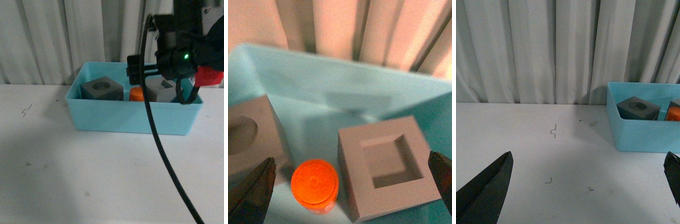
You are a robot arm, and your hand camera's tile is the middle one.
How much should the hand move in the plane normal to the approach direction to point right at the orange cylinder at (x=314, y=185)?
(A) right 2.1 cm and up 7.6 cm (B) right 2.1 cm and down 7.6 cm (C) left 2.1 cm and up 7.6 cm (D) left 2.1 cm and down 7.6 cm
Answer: D
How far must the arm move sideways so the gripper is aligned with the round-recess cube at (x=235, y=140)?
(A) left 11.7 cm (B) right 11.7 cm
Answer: A
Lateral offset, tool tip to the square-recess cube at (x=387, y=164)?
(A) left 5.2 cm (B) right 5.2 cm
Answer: B
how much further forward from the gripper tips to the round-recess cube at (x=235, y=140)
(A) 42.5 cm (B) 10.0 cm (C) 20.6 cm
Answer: B
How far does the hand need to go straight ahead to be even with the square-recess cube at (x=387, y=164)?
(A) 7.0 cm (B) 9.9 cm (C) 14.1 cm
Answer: A
